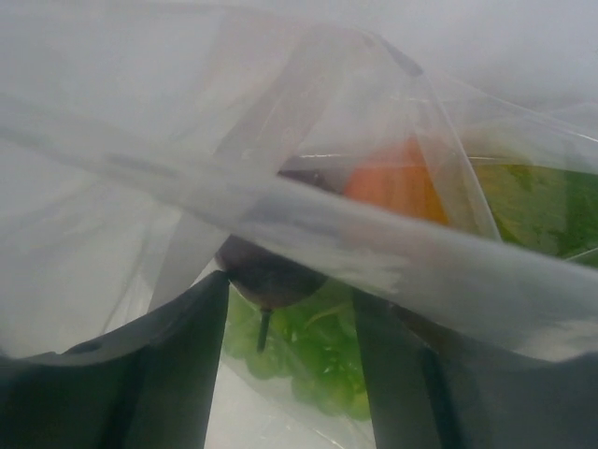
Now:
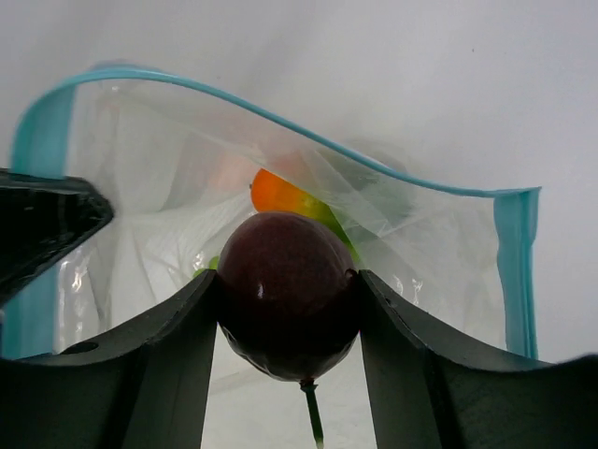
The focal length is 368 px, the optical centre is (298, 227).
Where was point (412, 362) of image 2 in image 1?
on the gripper
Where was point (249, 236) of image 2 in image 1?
moved
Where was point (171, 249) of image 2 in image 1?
[141, 247]
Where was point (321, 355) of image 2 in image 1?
moved
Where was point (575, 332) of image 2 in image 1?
out of view
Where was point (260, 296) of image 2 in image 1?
moved
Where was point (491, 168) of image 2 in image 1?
out of view
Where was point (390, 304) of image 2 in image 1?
on the gripper
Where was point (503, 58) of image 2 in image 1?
out of view
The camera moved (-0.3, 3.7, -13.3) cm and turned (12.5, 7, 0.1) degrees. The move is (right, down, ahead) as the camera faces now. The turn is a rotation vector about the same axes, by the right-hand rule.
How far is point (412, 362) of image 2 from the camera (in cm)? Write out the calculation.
Same point in image 1: it moves with the camera, so can't triangulate
Depth by eye ≈ 7.9 cm
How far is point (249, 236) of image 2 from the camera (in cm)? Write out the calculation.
Same point in image 1: it moved, so can't triangulate
Depth by eye ≈ 12.8 cm
